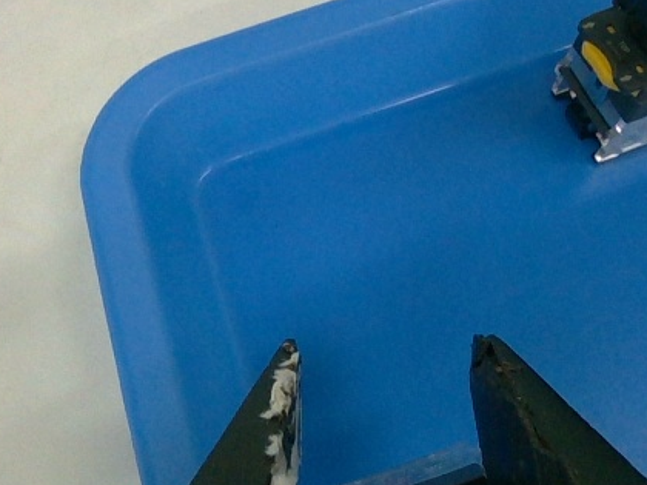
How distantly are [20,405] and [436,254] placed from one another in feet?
0.407

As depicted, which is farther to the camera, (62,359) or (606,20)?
(62,359)

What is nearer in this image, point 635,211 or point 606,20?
point 606,20

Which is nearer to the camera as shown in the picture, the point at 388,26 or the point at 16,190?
the point at 388,26

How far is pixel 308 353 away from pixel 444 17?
0.104 meters

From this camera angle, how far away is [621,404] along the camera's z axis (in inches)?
6.26

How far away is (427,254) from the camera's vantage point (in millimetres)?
177

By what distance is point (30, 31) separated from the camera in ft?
0.727

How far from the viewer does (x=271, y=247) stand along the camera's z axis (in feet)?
0.594

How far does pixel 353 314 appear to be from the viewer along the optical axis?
17.2cm

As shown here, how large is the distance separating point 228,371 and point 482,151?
9.9 centimetres

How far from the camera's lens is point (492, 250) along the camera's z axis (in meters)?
0.176

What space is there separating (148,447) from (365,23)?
12.3 cm

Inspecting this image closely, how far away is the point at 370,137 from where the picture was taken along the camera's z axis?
19.1cm

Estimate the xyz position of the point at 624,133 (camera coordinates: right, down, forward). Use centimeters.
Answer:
(8.2, -3.0, 16.5)

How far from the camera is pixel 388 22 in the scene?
0.567ft

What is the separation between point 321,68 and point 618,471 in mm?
136

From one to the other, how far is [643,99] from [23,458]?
0.612 feet

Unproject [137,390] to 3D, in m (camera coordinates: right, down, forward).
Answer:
(-0.041, 0.033, 0.140)

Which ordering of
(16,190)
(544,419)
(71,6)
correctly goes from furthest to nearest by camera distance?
(71,6) > (16,190) > (544,419)

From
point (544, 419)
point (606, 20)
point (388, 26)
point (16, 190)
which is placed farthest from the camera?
point (16, 190)

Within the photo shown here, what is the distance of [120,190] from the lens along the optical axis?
0.159 m

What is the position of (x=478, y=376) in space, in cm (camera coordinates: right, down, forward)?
(2.6, 2.3, 10.4)
